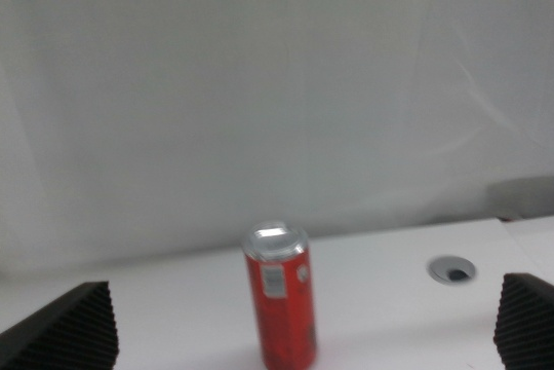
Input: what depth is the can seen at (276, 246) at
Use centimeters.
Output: About 37 centimeters from the camera.
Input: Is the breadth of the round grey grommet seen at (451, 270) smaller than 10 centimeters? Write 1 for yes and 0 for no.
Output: 1
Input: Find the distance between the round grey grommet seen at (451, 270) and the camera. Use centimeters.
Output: The round grey grommet seen at (451, 270) sits about 54 centimeters away.
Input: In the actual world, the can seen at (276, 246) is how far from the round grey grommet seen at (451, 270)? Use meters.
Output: Looks like 0.27 meters.
